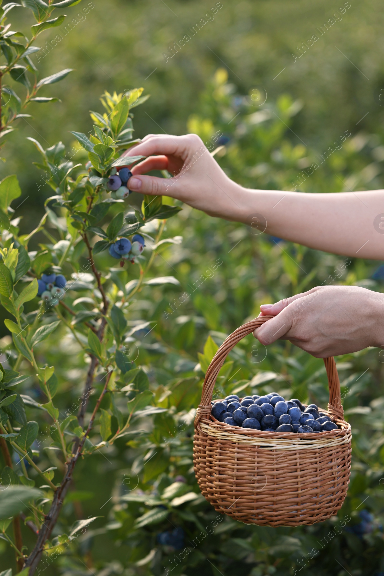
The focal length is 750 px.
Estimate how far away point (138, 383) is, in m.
0.982
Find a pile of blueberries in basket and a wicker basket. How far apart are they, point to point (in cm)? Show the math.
Pile of blueberries in basket: pixel (272, 414), depth ≈ 90.2 cm
Wicker basket: pixel (271, 459), depth ≈ 84.1 cm
Gap in the image plane ≈ 4.1 cm
Depth gap = 90.2 − 84.1 = 6.1 cm
Distance = √(gap in the image plane² + depth gap²) = √(4.1² + 6.1²) = 7.3 cm
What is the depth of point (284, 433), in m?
0.849
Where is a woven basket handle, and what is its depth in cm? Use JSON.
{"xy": [236, 340], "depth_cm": 88.2}
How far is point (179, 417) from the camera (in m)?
1.110
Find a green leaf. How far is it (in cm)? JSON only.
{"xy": [120, 116], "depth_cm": 95.6}
